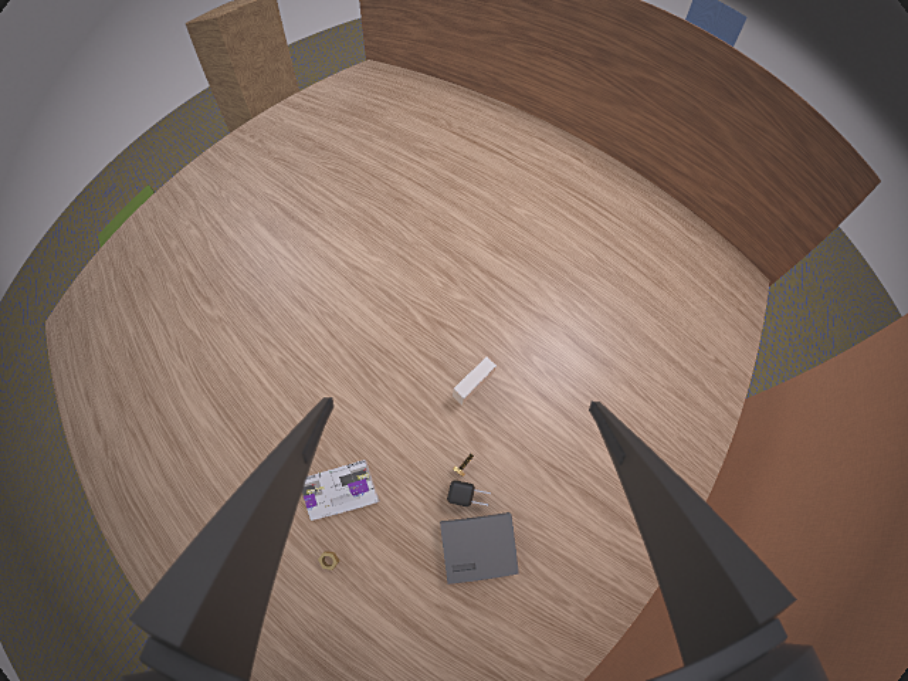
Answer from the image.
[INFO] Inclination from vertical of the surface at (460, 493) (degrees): 89
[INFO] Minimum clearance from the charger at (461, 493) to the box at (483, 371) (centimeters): 8
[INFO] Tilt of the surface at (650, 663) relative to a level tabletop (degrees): 90
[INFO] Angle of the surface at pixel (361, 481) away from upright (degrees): 89
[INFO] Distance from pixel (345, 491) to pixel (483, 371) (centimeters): 20
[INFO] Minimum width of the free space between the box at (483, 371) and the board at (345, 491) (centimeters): 12
